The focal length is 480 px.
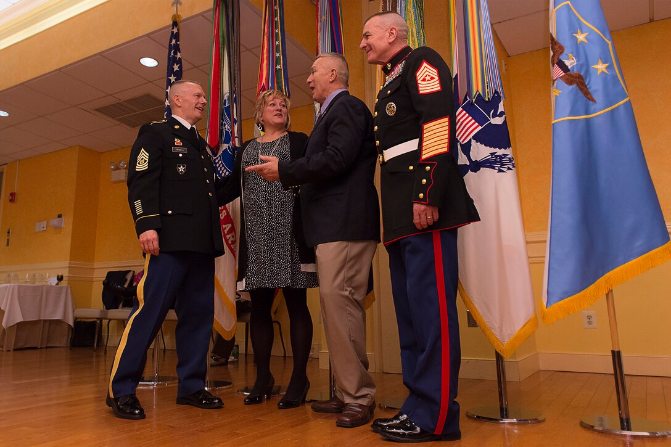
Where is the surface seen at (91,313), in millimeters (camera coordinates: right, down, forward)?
(-2657, 981, 5238)

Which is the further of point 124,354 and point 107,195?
point 107,195

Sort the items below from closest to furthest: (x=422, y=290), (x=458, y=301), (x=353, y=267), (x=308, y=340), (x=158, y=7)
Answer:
(x=422, y=290) → (x=353, y=267) → (x=308, y=340) → (x=458, y=301) → (x=158, y=7)

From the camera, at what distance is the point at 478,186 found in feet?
6.63

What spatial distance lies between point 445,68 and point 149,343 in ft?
5.29

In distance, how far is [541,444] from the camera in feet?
4.92

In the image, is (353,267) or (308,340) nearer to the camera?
(353,267)

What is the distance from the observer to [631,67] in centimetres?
367

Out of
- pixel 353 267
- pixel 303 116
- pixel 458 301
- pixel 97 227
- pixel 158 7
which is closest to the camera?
pixel 353 267

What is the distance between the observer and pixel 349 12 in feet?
13.3

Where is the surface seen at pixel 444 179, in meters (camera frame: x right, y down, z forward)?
(0.35, -0.14, 1.54)

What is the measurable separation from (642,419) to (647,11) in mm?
3073

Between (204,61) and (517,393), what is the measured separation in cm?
387

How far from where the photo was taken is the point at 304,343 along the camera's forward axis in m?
2.19

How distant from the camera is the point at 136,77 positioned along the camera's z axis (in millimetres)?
4879

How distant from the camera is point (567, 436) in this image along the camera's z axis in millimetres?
1602

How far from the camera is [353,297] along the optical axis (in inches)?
72.9

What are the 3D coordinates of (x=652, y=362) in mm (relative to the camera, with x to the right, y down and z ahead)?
(2076, 914, 3152)

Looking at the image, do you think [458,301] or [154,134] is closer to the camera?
[154,134]

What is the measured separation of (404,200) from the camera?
166 cm

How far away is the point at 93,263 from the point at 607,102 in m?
6.78

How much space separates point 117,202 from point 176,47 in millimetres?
3777

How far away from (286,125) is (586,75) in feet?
4.40
